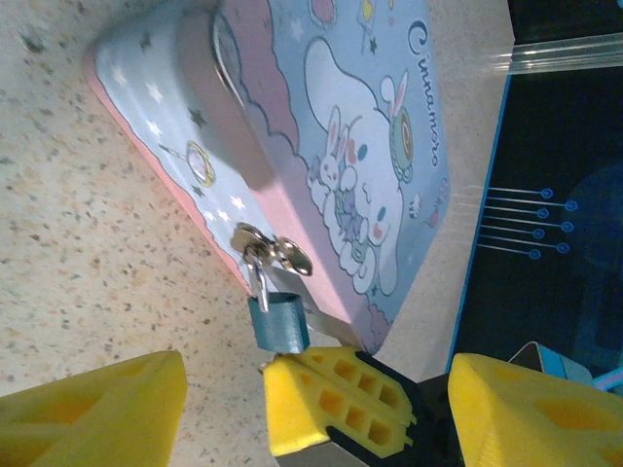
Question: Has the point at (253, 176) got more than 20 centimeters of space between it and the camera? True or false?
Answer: False

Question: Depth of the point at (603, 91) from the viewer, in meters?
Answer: 0.644 meters or so.

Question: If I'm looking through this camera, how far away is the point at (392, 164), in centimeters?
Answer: Maybe 17.6 centimeters.

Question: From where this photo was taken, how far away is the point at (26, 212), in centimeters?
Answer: Its depth is about 12.7 centimeters.

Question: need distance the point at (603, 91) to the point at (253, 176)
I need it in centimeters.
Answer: approx 77.3 centimeters

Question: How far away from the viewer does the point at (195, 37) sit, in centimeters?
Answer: It's roughly 9.1 centimeters from the lens.

